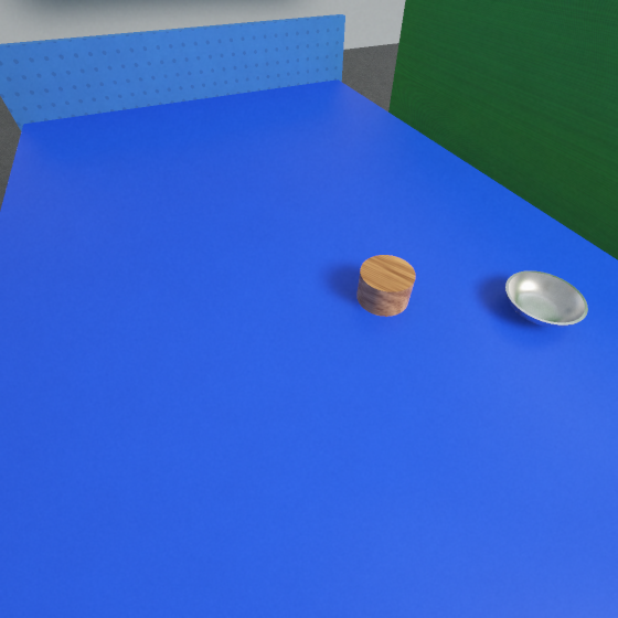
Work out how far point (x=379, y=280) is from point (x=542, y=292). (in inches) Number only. 7.9
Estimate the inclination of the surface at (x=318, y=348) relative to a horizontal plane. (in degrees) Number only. 0
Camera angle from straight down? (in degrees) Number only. 42
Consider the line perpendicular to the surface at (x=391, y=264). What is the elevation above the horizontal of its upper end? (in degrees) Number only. 90
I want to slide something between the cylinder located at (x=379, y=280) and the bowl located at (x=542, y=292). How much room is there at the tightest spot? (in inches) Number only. 4.0
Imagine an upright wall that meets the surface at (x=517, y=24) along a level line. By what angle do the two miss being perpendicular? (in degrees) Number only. 90
